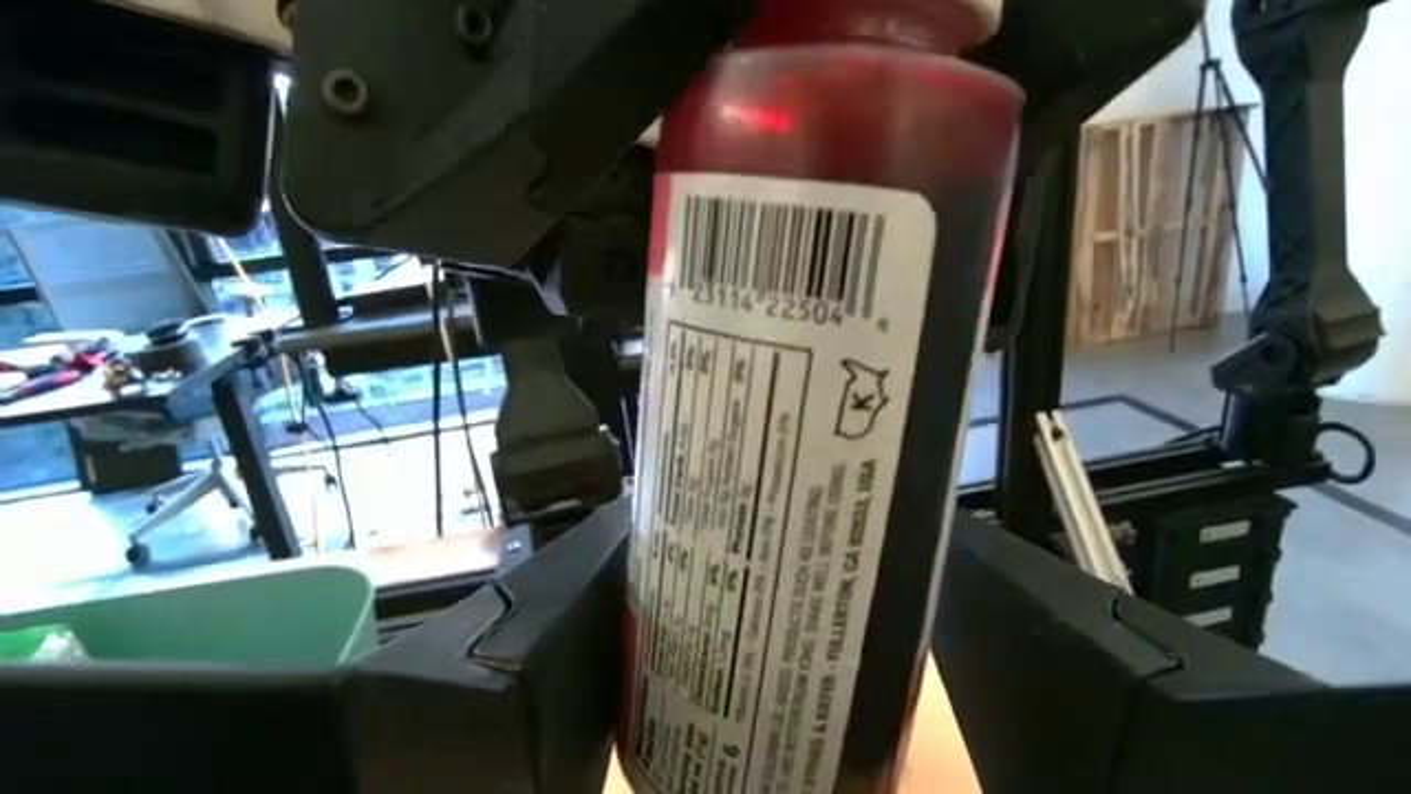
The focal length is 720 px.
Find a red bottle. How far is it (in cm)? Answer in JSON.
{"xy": [834, 151], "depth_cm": 5.7}
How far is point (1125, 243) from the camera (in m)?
3.305
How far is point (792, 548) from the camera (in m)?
0.064
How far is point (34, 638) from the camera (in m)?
0.373
